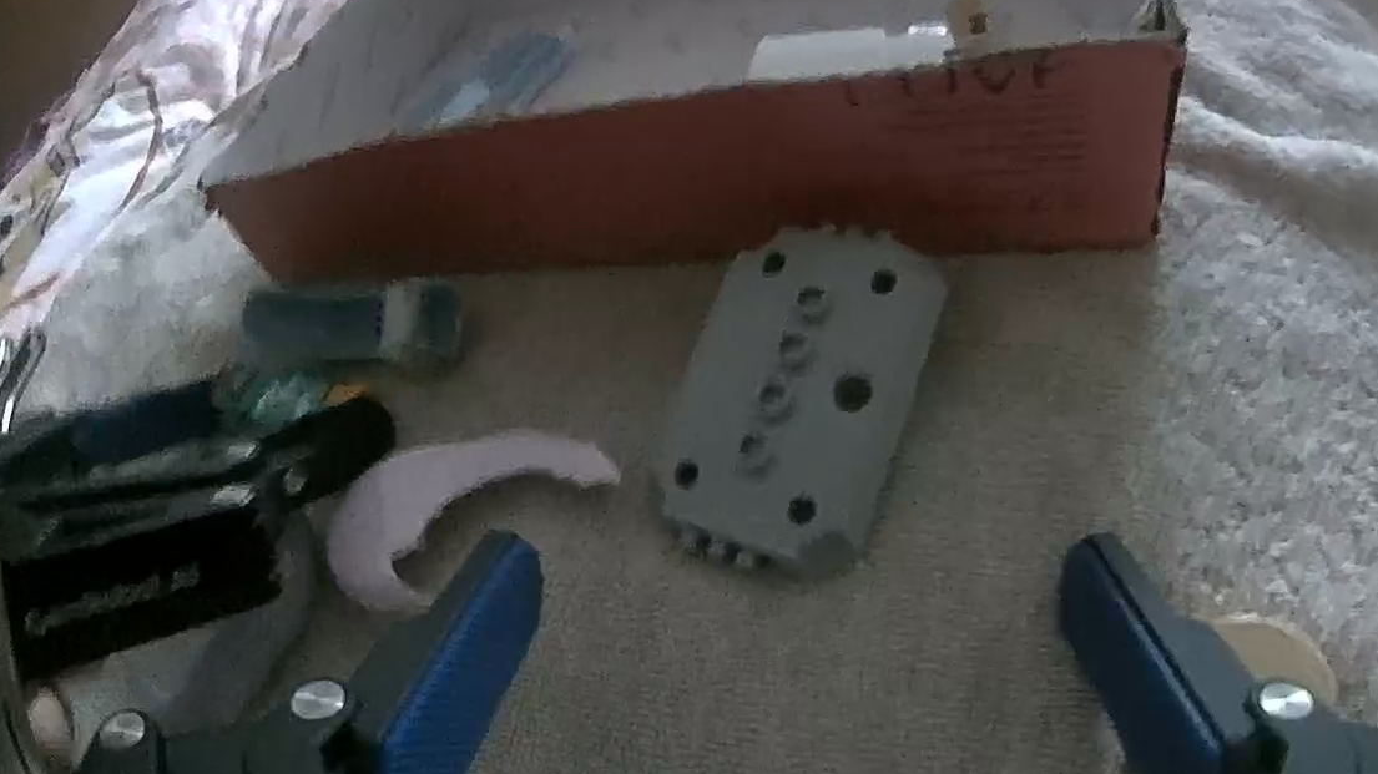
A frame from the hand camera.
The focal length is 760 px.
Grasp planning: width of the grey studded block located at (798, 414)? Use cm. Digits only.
4.4
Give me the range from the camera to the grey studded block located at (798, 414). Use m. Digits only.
0.136
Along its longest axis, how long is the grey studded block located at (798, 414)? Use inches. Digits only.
2.7
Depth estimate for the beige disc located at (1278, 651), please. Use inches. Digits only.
3.7
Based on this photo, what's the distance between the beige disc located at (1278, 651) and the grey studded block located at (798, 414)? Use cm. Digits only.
9.3
